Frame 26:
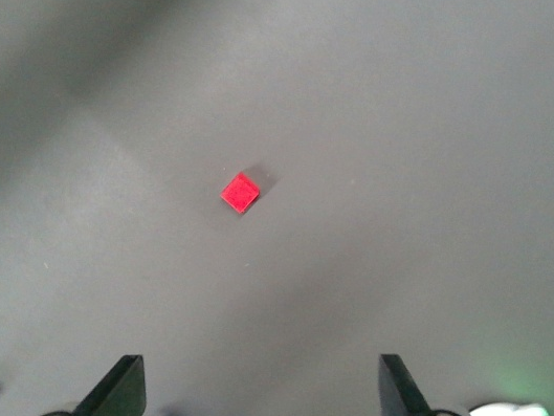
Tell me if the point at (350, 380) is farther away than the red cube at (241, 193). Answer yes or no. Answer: yes
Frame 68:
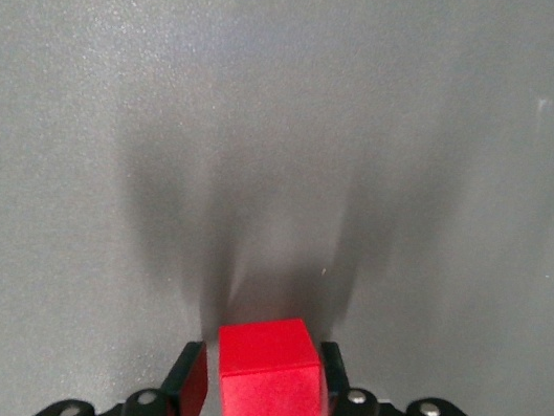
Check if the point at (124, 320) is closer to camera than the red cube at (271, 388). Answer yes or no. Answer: no
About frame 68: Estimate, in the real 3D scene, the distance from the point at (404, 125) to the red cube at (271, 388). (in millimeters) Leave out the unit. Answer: 110
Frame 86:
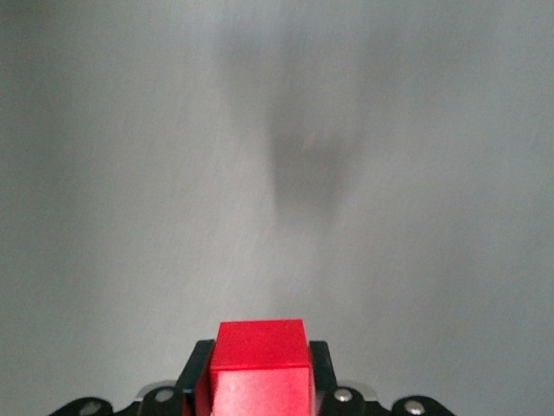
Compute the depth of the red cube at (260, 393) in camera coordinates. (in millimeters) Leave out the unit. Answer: 131
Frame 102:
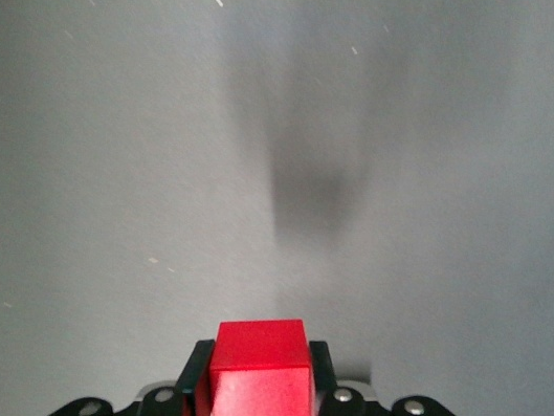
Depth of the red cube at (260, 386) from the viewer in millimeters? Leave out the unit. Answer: 130
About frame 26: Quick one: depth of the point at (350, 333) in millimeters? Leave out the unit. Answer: 609
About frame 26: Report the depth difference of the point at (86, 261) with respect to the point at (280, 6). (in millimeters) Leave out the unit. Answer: 79
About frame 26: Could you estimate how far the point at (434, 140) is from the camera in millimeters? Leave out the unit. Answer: 540
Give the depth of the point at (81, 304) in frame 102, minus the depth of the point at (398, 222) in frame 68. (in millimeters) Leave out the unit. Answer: 89
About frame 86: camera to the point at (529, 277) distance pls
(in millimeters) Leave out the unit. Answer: 256
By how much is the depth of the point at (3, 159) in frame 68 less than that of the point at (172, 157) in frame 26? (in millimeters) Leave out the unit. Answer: 403
